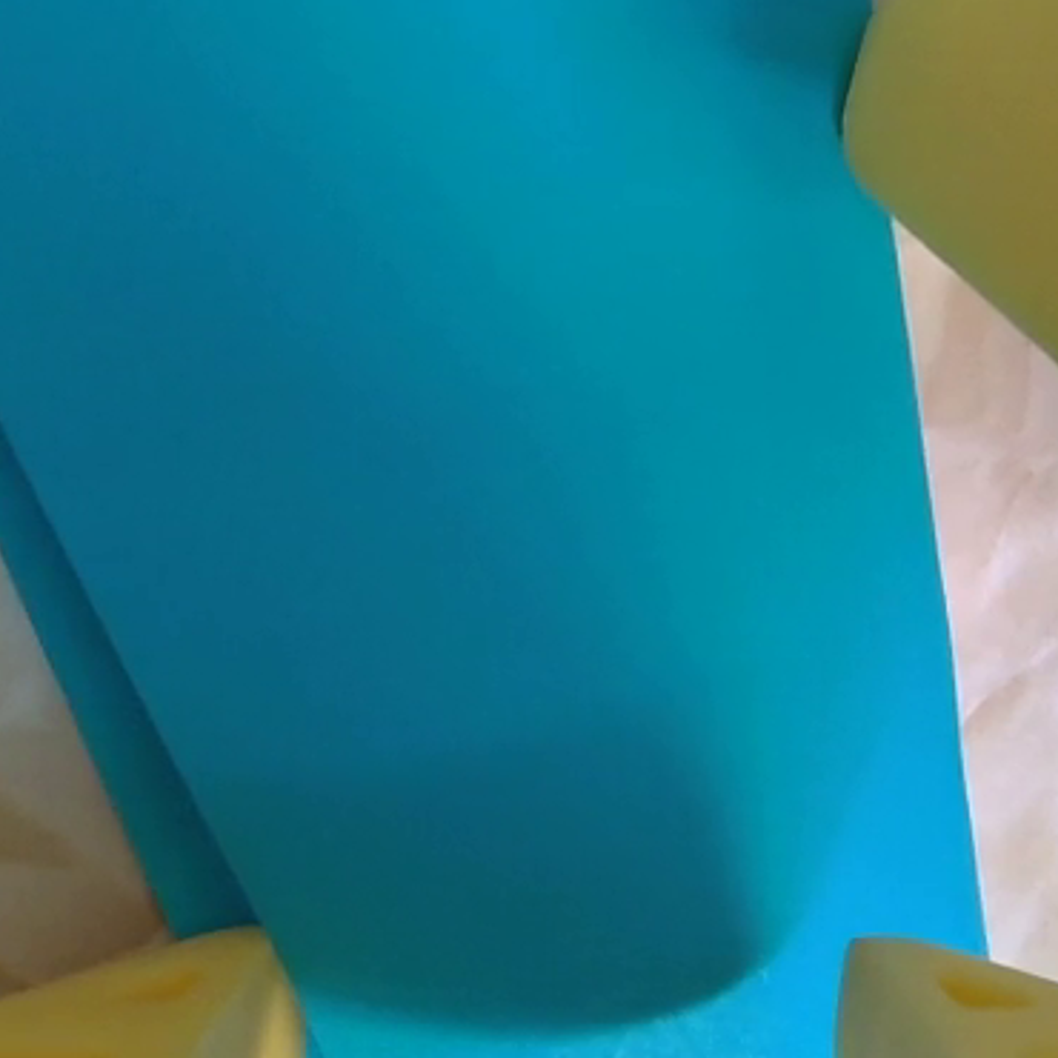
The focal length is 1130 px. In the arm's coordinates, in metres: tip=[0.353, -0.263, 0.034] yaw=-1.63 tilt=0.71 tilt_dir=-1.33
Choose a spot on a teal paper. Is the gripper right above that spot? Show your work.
Teal paper: pixel (398, 253)
Going straight down, the gripper lands at: (464, 906)
Gap right in the image: about -0.005 m
Gap up in the image: about 0.059 m
Image right, in the arm's axes = (cos(yaw), sin(yaw)) = (cos(-1.63), sin(-1.63)) = (-0.059, -0.998)
Image up, in the arm's axes = (-sin(yaw), cos(yaw)) = (0.998, -0.059)
Move = gap right * image right + gap up * image up = -0.005 * (-0.059, -0.998) + 0.059 * (0.998, -0.059) = (0.059, 0.002) m
Goal = tip + move = (0.353, -0.263) + (0.059, 0.002) = (0.412, -0.261) m
Length of the move = sqrt(0.059^2 + 0.002^2) = 0.059 m
Lined up (within 0.02 m)? 0.059 >= 0.02, so no
